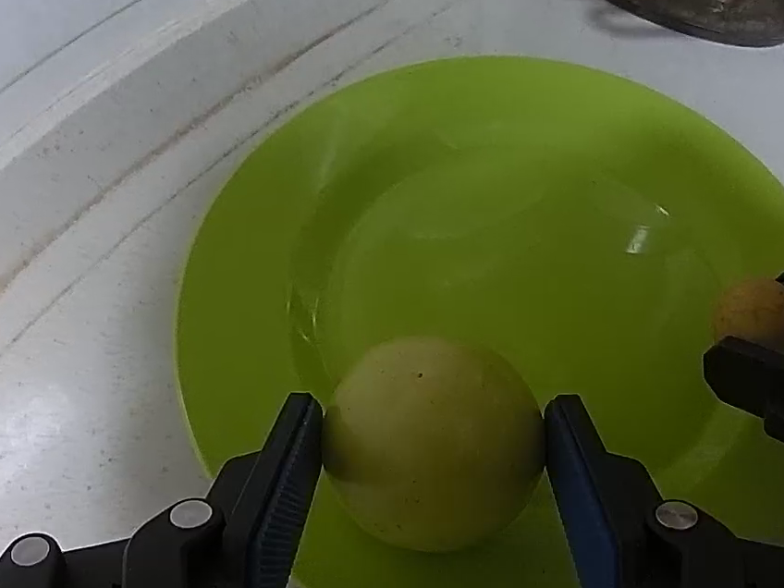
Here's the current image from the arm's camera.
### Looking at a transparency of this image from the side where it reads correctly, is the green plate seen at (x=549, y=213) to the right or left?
right

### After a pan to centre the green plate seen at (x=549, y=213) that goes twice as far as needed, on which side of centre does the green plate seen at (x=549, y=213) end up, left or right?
left

